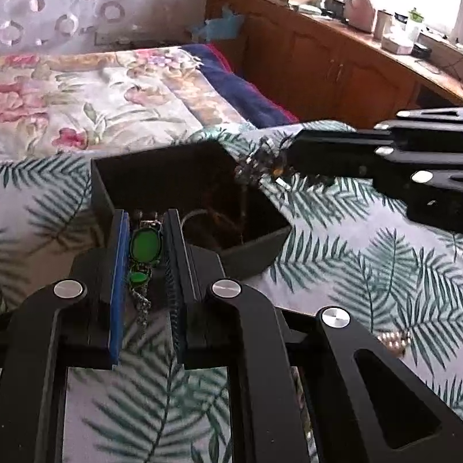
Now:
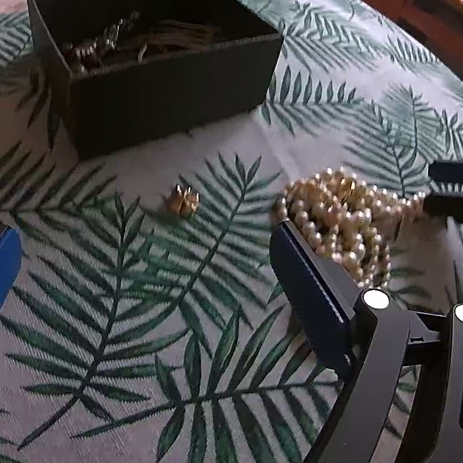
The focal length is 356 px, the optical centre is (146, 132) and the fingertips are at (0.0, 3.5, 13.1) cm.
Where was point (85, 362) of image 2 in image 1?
[146, 449]
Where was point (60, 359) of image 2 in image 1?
[129, 447]
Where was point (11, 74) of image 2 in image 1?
[74, 229]
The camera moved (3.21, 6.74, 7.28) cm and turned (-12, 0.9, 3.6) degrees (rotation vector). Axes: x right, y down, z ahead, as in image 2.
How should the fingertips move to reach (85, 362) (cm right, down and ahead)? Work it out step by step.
Match in image 1: (146, 449)
Lens distortion: too large to triangulate
Depth ≈ 11.6 cm
Right of the camera ≈ -2.4 cm
Down from the camera ≈ 9.0 cm
From the fingertips = (right, down, depth) - fingertips = (-2.4, 9.0, 11.6) - (0.0, 3.5, 13.1) = (-2.4, 5.5, -1.5) cm
Between the fingers? no
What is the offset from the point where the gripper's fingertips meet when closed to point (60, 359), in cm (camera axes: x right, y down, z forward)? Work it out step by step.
Match in image 1: (129, 447)
Lens distortion: too large to triangulate
Depth ≈ 11.6 cm
Right of the camera ≈ -3.4 cm
Down from the camera ≈ 8.9 cm
From the fingertips = (right, down, depth) - fingertips = (-3.4, 8.9, 11.6) - (0.0, 3.5, 13.1) = (-3.4, 5.4, -1.5) cm
Between the fingers? no
